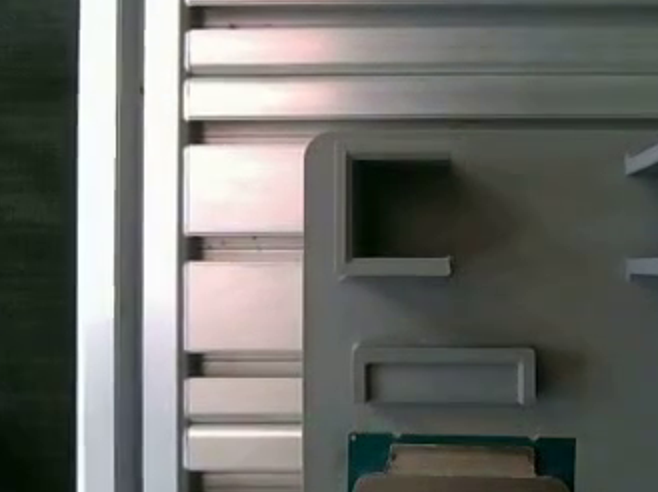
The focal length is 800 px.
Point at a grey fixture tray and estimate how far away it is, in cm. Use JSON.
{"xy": [577, 345], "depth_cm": 26.3}
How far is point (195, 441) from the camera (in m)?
0.270
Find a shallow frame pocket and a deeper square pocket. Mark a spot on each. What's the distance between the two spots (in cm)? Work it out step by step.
Shallow frame pocket: at (441, 379), depth ≈ 25.4 cm
Deeper square pocket: at (399, 213), depth ≈ 26.5 cm
Offset in the image plane ≈ 5.5 cm
Depth offset = 26.5 - 25.4 = 1.1 cm
Total distance = √(offset in the image plane² + depth offset²) = √(5.5² + 1.1²) = 5.6 cm
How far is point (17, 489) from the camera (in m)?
1.111
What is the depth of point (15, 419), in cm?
111.6
